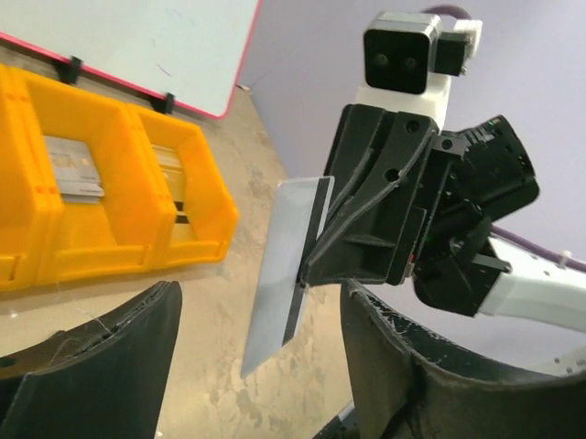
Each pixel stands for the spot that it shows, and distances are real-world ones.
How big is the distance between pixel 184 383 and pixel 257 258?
25.9 centimetres

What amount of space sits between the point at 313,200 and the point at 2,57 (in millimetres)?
446

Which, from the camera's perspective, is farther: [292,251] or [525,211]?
[525,211]

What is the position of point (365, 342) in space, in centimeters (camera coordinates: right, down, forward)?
(2.0, 3.4, 10.8)

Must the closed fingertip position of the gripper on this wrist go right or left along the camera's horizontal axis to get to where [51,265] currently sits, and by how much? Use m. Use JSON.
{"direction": "left", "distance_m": 0.179}

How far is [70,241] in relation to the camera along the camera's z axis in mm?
371

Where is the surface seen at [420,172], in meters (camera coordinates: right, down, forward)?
(0.072, -0.027, 0.227)

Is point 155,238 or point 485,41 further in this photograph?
point 485,41

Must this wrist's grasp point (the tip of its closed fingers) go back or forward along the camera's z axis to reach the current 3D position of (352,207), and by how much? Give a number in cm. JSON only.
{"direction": "forward", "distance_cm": 5.6}

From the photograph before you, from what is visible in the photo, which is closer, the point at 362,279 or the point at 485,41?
the point at 362,279

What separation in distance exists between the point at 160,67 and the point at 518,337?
0.73m

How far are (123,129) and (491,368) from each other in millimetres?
423

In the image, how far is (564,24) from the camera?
662mm

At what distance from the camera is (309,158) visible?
35.30 inches

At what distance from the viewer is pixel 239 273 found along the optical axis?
56.9cm

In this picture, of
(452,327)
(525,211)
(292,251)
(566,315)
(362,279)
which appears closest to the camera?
(292,251)

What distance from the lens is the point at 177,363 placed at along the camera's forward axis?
405 millimetres

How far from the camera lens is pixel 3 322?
29.4 cm

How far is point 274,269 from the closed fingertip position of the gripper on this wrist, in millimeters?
16

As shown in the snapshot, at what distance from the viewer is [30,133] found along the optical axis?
0.30 metres

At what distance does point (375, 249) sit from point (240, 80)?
828mm

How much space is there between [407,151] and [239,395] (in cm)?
35.9

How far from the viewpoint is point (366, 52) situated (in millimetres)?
247

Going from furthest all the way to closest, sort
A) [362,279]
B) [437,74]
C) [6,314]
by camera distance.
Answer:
[6,314]
[437,74]
[362,279]

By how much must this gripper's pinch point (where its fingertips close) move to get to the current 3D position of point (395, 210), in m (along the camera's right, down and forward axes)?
(0.072, -0.031, 0.083)

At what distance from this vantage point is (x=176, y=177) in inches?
20.13

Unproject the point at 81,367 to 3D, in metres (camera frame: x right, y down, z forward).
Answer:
(-0.039, 0.027, 0.070)
